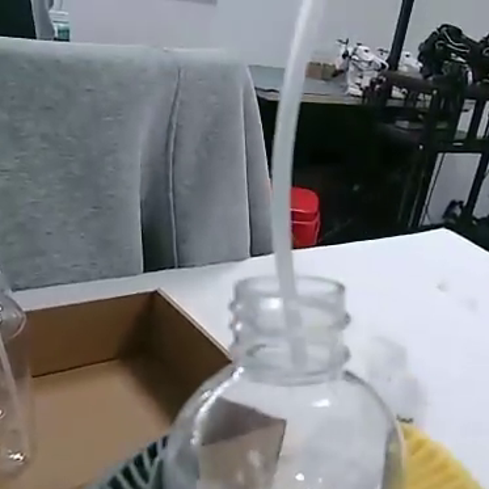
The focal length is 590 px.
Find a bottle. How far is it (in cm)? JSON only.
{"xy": [283, 451], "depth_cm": 10.3}
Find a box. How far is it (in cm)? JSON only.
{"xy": [118, 362], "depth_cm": 42.1}
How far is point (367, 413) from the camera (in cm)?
11.0
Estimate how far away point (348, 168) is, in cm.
206.4
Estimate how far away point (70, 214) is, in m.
0.477
